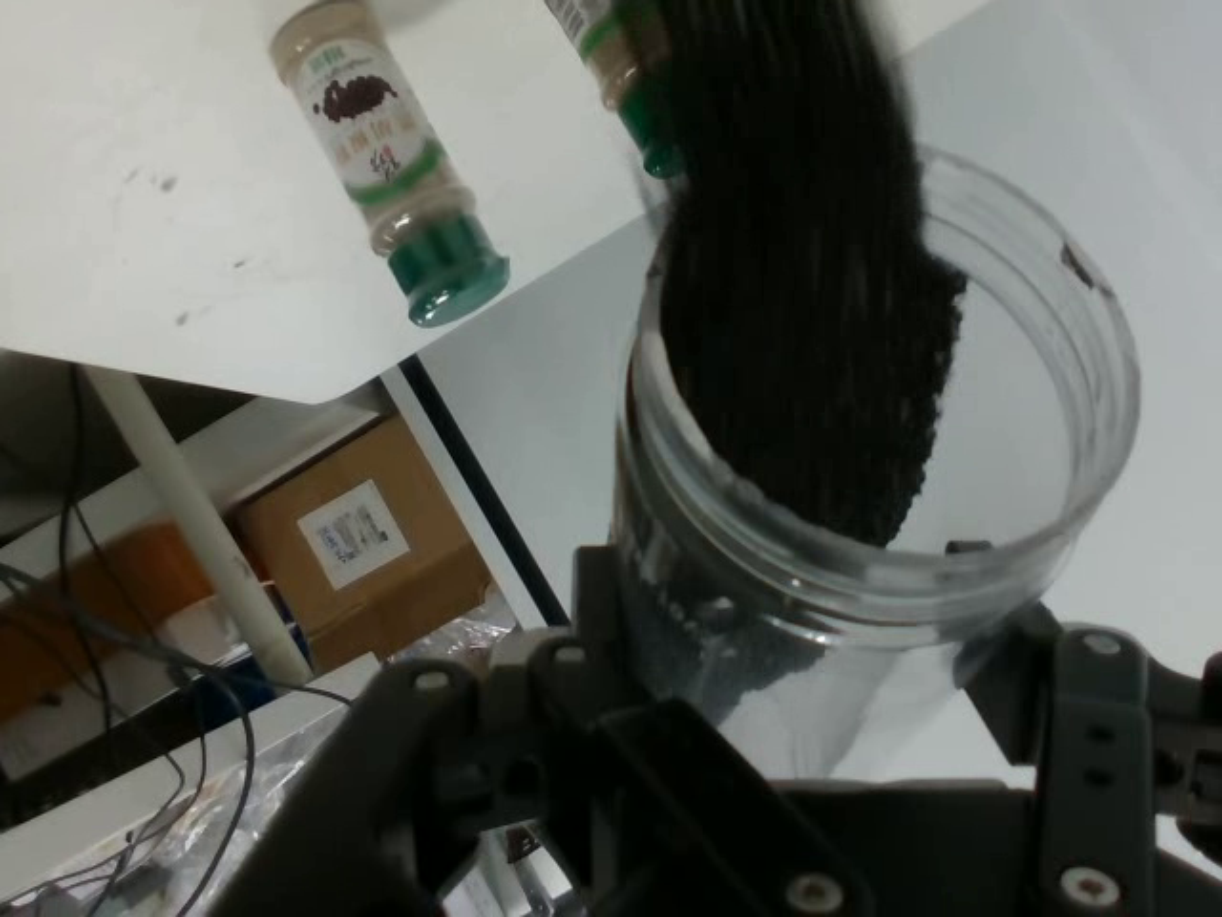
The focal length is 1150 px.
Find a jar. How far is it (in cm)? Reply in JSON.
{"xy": [333, 58], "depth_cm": 36.7}
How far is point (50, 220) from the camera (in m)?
0.401
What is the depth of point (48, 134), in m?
0.355
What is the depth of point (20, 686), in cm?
122.1
